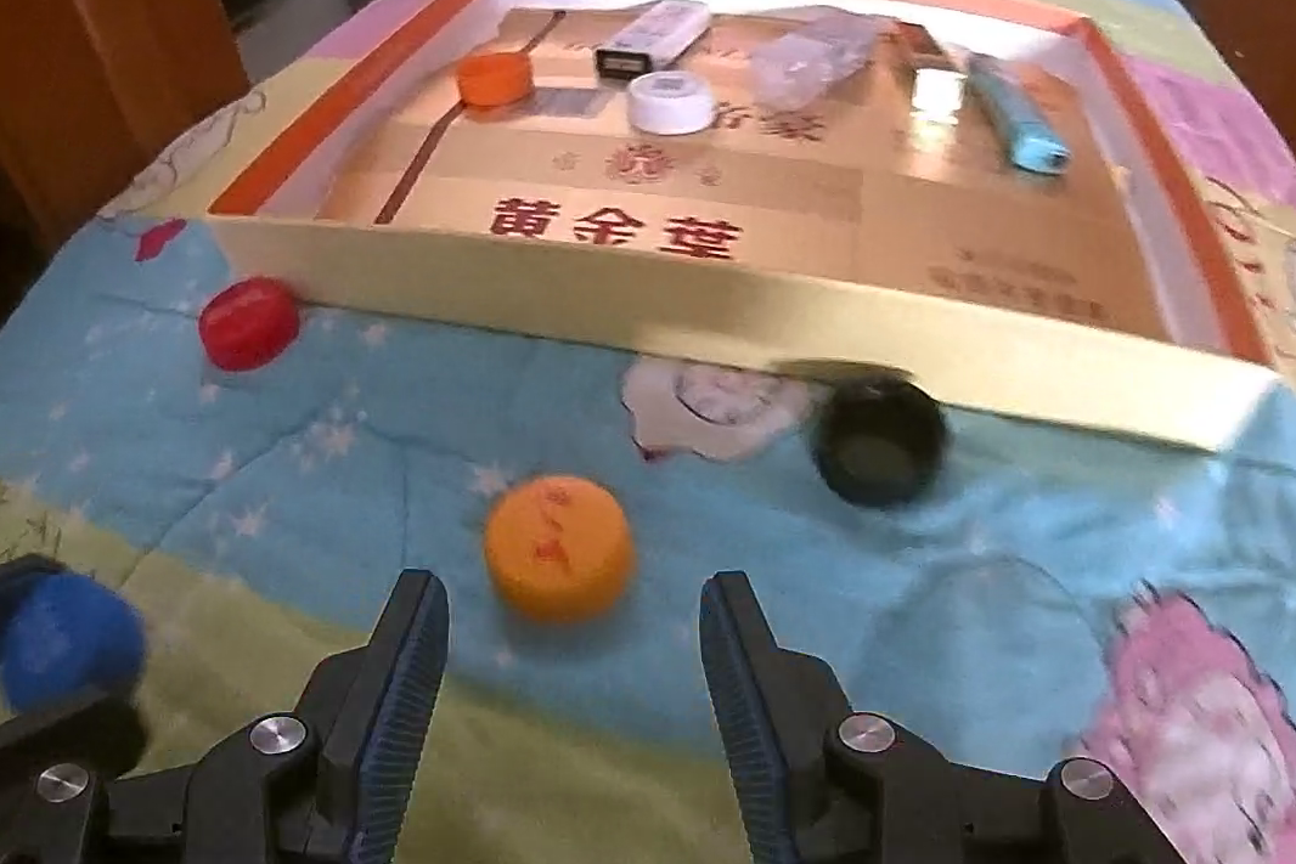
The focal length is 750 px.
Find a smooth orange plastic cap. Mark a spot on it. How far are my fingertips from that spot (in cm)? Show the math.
Where the fingertips would meet: pixel (586, 603), depth ~ 12.9 cm
Smooth orange plastic cap: pixel (558, 546), depth ~ 14.5 cm
Forward = object depth - fingertip depth = 14.5 - 12.9 = 1.6 cm
Right of the fingertips ~ -0.5 cm
Down from the fingertips ~ -0.7 cm
Total distance = sqrt(forward**2 + right**2 + down**2) = sqrt(1.6**2 + (-0.5)**2 + (-0.7)**2) = 1.8 cm
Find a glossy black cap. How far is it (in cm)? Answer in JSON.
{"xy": [880, 442], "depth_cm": 15.3}
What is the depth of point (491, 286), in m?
0.188
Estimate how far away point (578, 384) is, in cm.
18.4
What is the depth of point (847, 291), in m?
0.152
